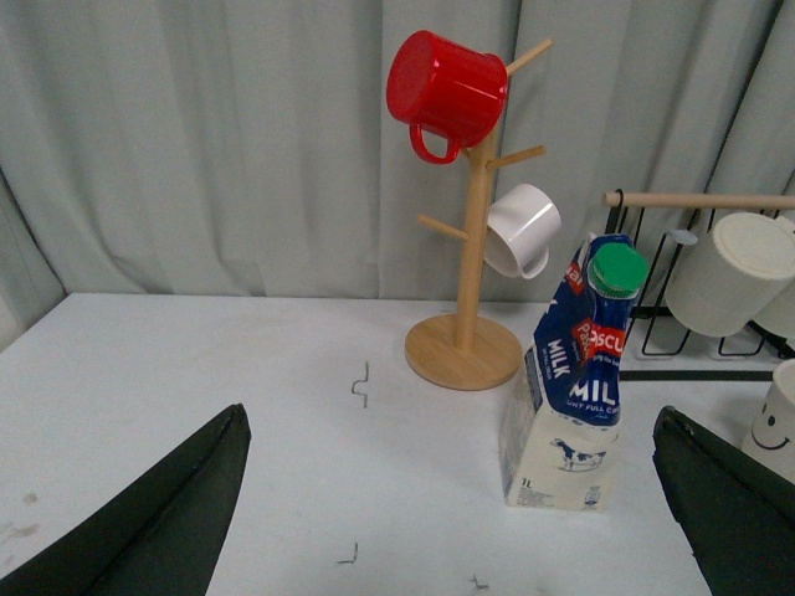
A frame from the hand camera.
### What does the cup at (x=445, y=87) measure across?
87 millimetres.

